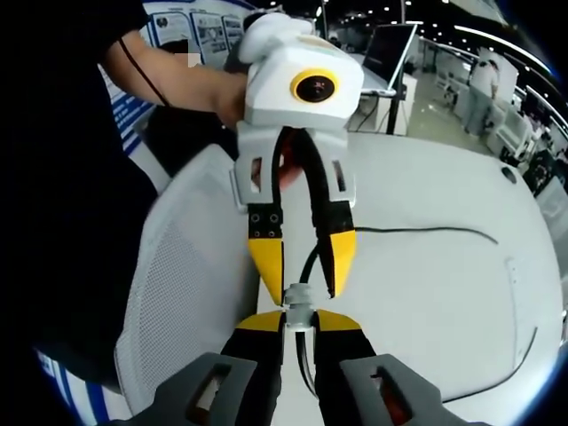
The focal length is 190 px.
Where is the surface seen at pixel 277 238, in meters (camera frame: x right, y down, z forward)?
(-0.010, 0.011, 0.118)

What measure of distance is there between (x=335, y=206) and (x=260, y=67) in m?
0.10

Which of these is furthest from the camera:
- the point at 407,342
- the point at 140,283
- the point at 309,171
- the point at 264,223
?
the point at 407,342

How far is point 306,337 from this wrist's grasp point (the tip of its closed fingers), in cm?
14.9

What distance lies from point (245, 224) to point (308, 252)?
12.6cm

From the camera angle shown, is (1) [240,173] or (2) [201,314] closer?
(1) [240,173]

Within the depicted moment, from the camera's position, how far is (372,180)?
386mm

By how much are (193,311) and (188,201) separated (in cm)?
16.2

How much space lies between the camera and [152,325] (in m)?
0.16

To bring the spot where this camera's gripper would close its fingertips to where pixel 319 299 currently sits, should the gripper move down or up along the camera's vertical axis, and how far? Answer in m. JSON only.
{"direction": "down", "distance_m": 0.055}

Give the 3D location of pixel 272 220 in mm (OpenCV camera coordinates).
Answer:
(-13, 0, 120)

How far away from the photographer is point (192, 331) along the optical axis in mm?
201

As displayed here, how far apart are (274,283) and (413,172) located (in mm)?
449

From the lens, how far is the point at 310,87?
0.282 feet

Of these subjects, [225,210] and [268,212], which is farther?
[225,210]

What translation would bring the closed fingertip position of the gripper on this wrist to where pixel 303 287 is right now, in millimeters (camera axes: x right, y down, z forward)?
(3, -18, -8)

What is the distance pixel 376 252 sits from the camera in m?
0.29

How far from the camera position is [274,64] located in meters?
0.07

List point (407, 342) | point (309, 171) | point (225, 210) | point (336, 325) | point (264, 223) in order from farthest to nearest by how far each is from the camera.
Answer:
point (225, 210), point (407, 342), point (309, 171), point (264, 223), point (336, 325)

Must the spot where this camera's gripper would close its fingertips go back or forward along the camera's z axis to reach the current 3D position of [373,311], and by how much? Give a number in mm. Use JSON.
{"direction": "forward", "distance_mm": 114}

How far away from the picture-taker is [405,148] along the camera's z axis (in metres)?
0.45

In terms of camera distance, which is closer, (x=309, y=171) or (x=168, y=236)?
(x=309, y=171)

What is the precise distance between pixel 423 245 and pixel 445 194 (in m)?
0.18

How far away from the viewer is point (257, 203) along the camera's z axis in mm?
119

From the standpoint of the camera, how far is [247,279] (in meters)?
0.30

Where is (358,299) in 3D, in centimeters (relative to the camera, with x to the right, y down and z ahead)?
(9.8, 11.8, 25.4)

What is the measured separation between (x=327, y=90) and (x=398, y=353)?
323 millimetres
